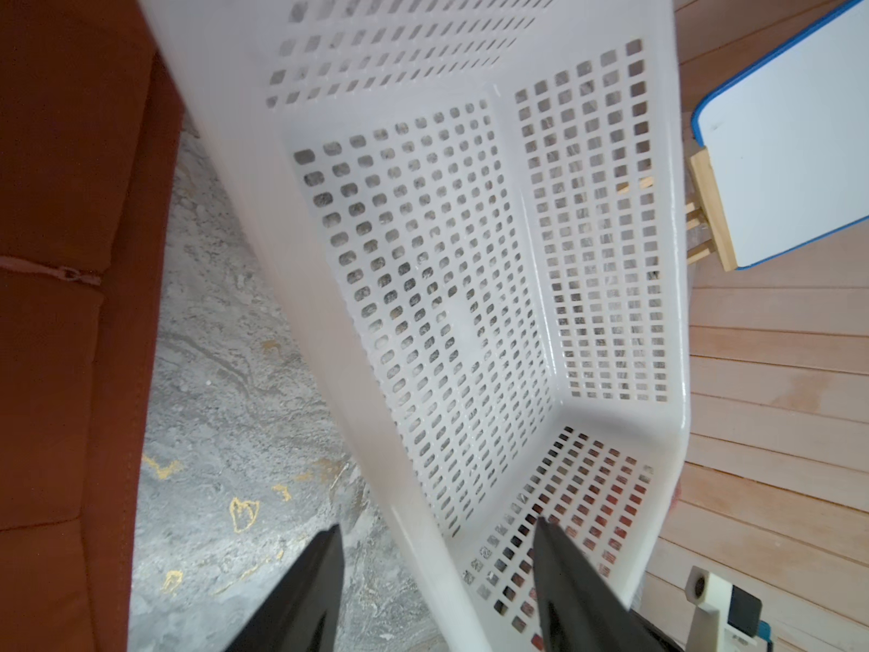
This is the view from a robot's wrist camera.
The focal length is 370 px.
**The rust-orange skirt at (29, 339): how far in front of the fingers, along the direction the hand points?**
0.04 metres.

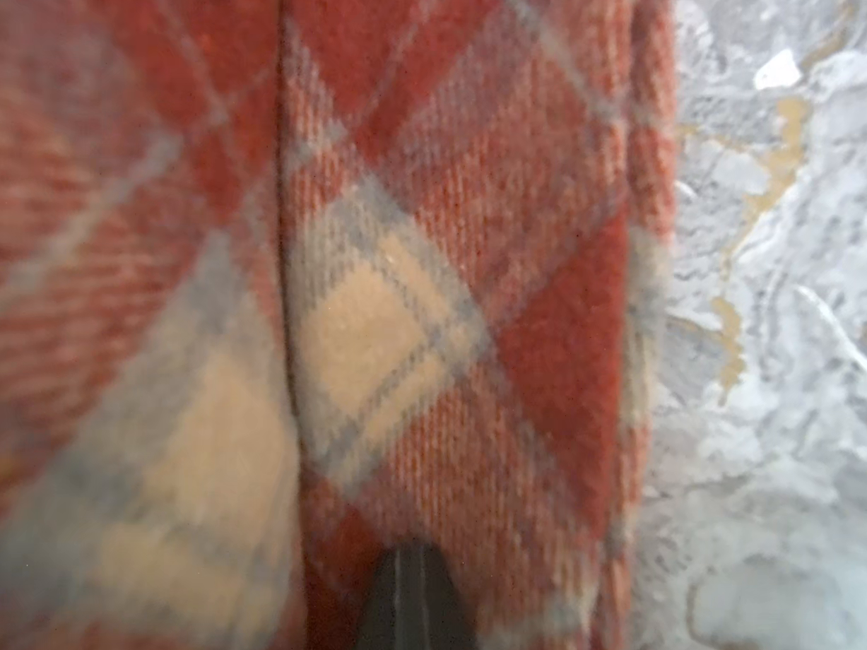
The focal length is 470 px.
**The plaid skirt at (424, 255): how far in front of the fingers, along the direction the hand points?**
0.02 metres.

